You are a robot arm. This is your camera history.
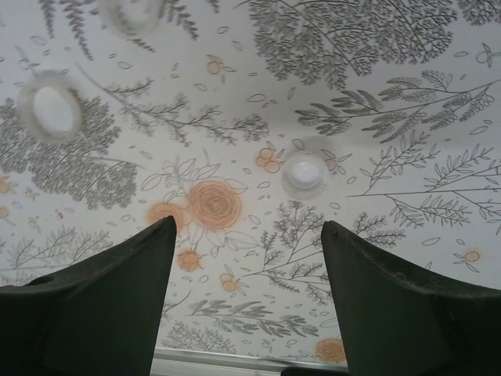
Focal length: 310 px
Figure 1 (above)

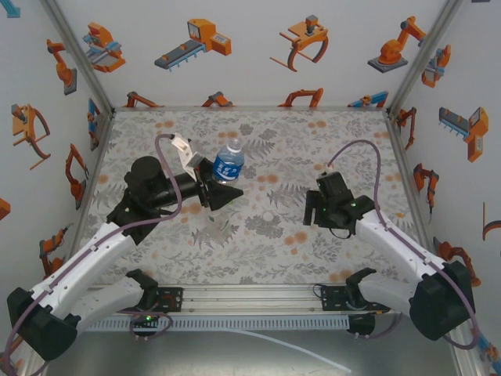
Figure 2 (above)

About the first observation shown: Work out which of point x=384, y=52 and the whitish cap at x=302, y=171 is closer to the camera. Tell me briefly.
Closer: point x=384, y=52
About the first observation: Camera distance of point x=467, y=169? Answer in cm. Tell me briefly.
Roughly 18.5 centimetres.
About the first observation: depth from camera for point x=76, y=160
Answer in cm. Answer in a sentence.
Point x=76, y=160 sits about 22.7 centimetres away.
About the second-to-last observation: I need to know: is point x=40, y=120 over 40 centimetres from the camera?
Nope
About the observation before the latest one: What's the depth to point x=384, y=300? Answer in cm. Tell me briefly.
8.0 centimetres.
